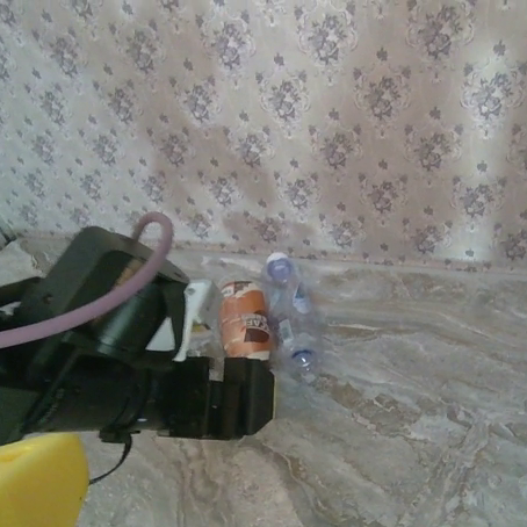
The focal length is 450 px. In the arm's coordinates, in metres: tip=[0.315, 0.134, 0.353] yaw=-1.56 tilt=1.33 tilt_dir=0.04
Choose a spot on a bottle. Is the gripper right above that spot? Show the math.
Bottle: pixel (295, 325)
Spot straight below the gripper: below the image
Gap right in the image ≈ -0.048 m
Gap up in the image ≈ 0.313 m
Image right, in the arm's axes = (cos(yaw), sin(yaw)) = (cos(-1.56), sin(-1.56)) = (0.011, -1.000)
Image up, in the arm's axes = (-sin(yaw), cos(yaw)) = (1.000, 0.011)
Move = gap right × image right + gap up × image up = -0.048 × (0.011, -1.000) + 0.313 × (1.000, 0.011) = (0.312, 0.051) m
Goal = tip + move = (0.315, 0.134) + (0.312, 0.051) = (0.627, 0.185) m
Length of the move = √(0.312² + 0.051²) = 0.316 m
Lined up (within 0.02 m)? 0.316 ≥ 0.02, so no
